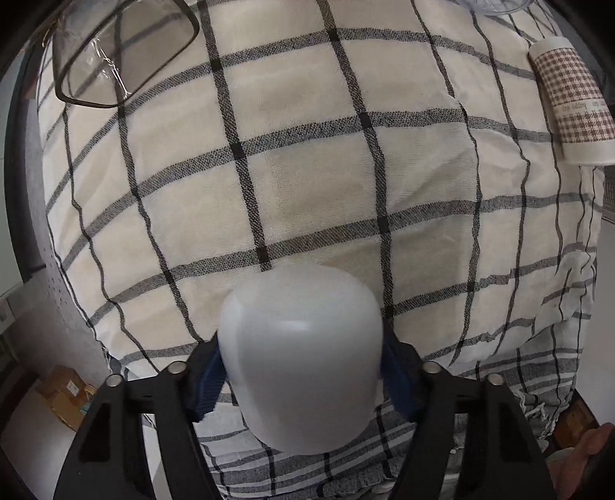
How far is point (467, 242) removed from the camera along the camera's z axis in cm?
10.8

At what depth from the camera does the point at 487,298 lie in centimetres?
12.1

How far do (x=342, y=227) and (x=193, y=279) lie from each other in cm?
8.2

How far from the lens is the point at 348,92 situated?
0.085m

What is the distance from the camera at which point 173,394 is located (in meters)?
0.058

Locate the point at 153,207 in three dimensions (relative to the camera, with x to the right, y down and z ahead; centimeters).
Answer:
(-7.8, -2.8, 10.2)

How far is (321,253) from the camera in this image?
4.38 inches

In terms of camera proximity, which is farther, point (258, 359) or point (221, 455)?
point (221, 455)

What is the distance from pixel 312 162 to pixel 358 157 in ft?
0.068

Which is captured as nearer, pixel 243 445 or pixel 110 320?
pixel 110 320

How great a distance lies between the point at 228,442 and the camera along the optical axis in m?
0.164

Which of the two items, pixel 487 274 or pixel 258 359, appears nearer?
pixel 258 359

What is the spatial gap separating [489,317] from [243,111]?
197 mm

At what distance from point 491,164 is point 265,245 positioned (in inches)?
5.18

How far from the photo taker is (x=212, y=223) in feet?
0.348

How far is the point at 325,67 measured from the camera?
3.15 inches

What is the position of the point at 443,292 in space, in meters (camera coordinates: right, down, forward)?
(0.081, 0.018, 0.119)

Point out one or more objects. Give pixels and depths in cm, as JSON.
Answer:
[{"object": "white cup", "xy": [302, 358], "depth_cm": 7.5}, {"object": "checked tablecloth", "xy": [308, 173], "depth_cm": 9.8}]
